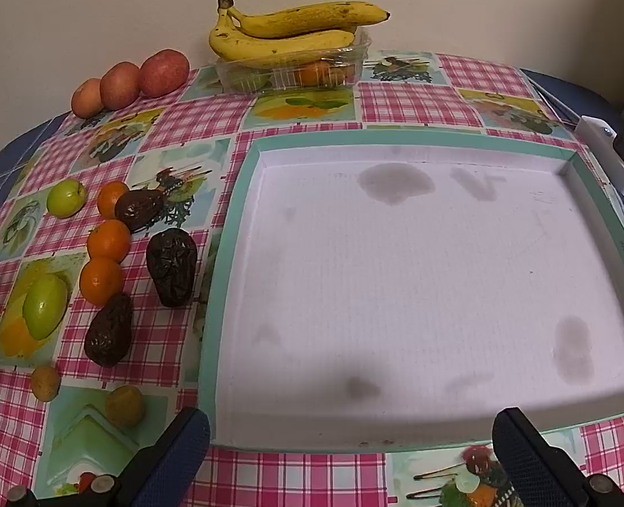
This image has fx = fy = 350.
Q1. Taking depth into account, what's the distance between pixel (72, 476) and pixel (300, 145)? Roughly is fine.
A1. Around 0.30 meters.

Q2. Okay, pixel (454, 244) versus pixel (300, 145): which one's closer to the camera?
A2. Pixel (454, 244).

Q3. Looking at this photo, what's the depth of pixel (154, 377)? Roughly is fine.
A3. Around 0.19 meters.

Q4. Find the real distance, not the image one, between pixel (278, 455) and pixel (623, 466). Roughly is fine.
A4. Around 0.21 meters.

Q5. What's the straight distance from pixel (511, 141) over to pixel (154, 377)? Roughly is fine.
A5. Around 0.33 meters.

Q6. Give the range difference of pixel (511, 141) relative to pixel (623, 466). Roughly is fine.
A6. Around 0.14 meters.

